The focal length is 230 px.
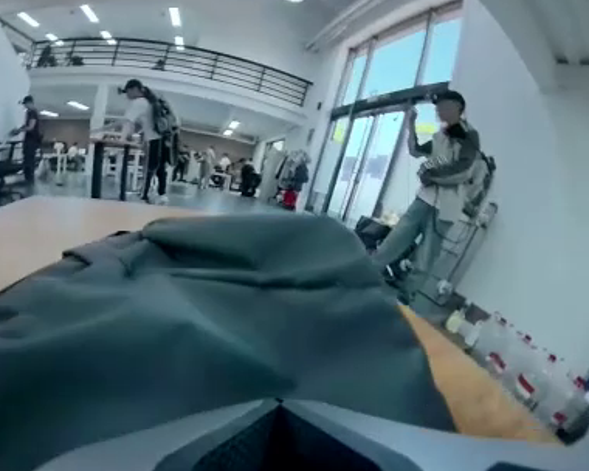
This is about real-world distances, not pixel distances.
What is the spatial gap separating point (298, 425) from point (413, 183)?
3810mm

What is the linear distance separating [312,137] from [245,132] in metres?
1.845

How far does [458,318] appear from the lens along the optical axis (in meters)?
1.734

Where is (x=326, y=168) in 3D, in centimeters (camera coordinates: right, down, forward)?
(73.6, -157.3, 545.5)

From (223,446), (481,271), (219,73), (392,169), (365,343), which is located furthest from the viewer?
(219,73)

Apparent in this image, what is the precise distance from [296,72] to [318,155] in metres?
2.359

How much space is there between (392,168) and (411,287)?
222.8 centimetres

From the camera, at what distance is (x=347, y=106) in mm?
4993

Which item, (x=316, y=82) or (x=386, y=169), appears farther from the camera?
(x=316, y=82)

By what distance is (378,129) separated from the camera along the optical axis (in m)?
4.231

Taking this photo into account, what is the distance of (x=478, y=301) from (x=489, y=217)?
31.62 inches

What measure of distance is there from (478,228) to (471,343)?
112.9 cm

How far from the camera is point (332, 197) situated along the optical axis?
5.145 m

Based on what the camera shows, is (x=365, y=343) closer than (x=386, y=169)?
Yes

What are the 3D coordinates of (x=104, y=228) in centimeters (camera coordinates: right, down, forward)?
(-43.1, -3.3, 44.5)

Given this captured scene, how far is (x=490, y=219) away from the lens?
194.1 centimetres

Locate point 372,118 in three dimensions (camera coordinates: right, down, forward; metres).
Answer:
(1.516, -2.308, 4.391)

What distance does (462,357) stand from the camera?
314mm

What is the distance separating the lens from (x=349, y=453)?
0.053 meters

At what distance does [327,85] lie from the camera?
5331 mm

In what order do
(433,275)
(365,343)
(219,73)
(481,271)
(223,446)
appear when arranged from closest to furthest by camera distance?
(223,446) → (365,343) → (481,271) → (433,275) → (219,73)

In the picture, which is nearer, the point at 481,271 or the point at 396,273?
the point at 481,271

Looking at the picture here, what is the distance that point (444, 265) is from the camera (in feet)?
7.302
